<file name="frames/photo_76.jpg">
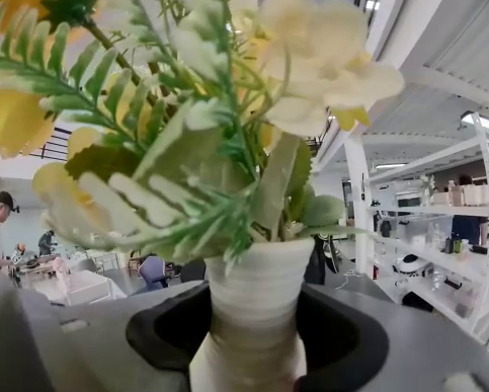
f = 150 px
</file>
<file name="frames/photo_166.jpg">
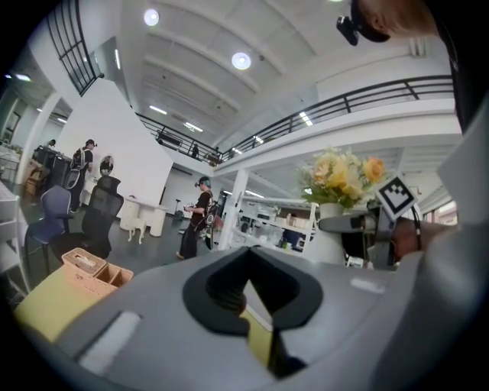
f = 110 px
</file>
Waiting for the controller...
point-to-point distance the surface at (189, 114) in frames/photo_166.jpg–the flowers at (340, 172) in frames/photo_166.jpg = 8.6 metres
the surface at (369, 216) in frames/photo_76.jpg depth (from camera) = 2.1 metres
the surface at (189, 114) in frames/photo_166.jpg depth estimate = 6.1 metres
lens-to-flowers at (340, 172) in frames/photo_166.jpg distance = 0.2 metres
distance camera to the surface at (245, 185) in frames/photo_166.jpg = 3.3 metres
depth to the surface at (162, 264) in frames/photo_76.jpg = 1.7 metres
